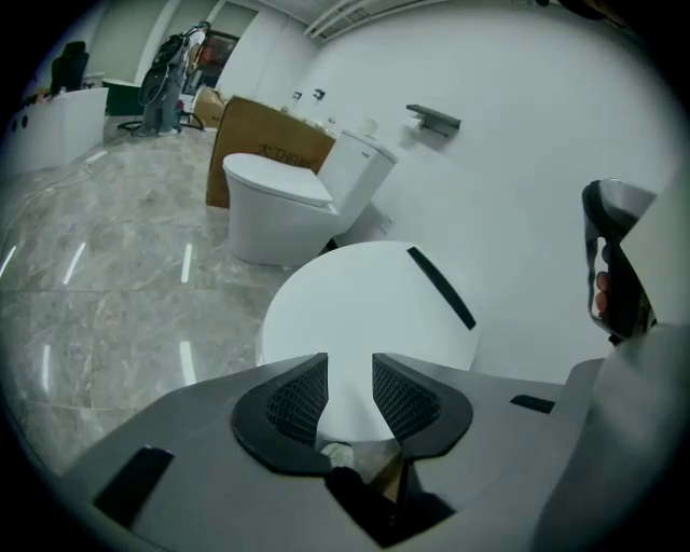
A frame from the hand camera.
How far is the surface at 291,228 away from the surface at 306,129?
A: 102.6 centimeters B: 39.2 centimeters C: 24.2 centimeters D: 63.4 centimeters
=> D
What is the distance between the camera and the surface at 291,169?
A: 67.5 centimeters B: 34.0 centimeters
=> A
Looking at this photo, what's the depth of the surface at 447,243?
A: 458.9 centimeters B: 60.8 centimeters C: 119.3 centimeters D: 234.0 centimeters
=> B
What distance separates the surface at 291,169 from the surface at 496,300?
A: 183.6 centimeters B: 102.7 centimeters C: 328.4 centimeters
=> B
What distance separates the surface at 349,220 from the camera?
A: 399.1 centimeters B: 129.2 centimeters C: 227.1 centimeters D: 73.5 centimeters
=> D
